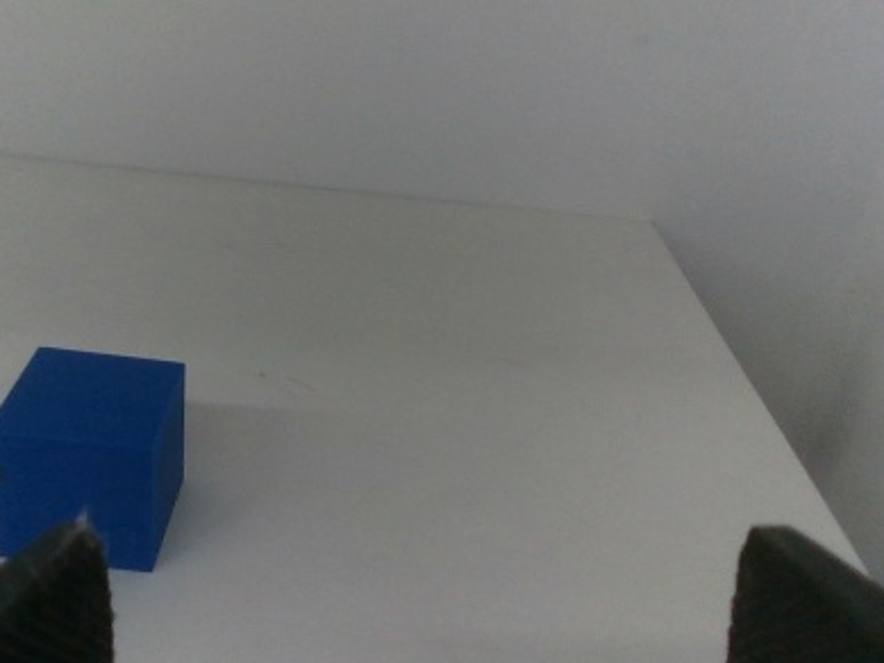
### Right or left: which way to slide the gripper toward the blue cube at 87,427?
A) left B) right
A

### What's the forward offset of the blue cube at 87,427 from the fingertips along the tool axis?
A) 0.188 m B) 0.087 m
A

